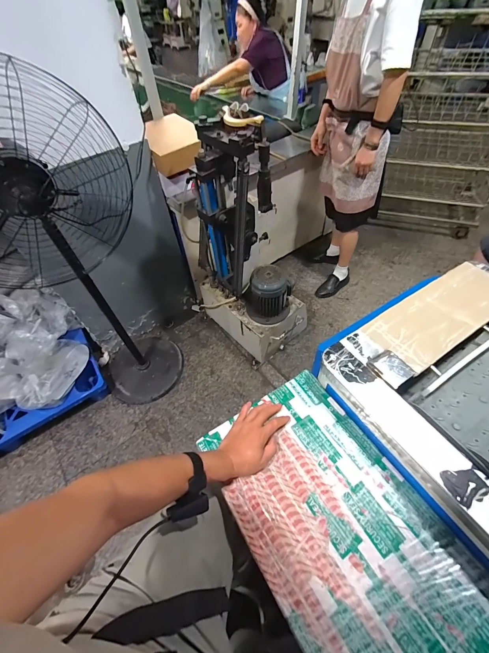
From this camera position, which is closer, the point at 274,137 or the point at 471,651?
the point at 471,651

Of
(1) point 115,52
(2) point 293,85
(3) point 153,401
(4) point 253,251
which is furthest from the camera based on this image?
(2) point 293,85

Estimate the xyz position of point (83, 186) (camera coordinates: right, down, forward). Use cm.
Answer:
(-44.6, -38.8, 77.9)

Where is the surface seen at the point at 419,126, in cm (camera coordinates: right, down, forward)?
(115.4, -132.1, 186.0)

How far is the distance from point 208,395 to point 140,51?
146.4cm

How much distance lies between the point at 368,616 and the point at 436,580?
0.129 meters

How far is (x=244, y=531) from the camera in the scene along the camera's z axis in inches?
20.65

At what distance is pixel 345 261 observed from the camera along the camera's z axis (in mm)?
1686

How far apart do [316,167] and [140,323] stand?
1.296 metres

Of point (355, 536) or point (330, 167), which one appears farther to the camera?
point (330, 167)

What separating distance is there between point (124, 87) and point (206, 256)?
61.2 centimetres

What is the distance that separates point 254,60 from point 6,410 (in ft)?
7.984

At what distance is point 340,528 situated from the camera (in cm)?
51.5

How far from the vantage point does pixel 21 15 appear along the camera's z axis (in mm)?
756

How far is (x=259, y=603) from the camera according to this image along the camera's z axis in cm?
91.5

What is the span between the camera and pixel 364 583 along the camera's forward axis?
469 millimetres

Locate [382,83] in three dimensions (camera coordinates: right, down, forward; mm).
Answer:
(510, -899, 1042)

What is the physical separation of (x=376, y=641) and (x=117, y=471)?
470 millimetres

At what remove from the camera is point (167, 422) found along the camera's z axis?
53.82 inches

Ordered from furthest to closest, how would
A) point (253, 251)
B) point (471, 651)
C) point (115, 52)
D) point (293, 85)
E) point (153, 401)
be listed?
point (293, 85)
point (153, 401)
point (253, 251)
point (115, 52)
point (471, 651)

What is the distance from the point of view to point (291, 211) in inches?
67.31

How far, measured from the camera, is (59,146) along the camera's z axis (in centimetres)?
69.6
